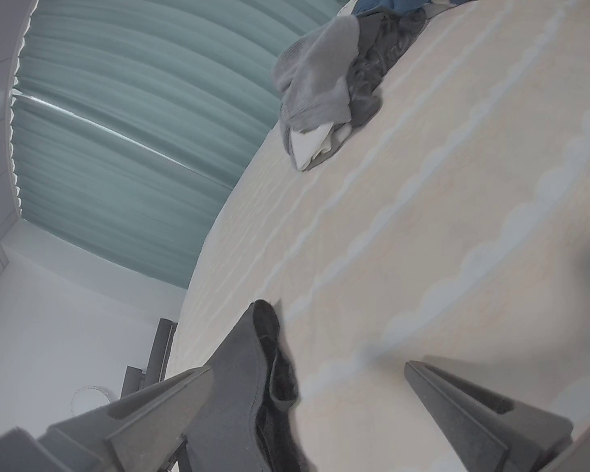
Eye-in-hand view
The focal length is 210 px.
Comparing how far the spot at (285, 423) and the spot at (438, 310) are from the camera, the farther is the spot at (285, 423).
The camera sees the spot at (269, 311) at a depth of 213 mm.
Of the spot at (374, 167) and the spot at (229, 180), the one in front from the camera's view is the spot at (374, 167).
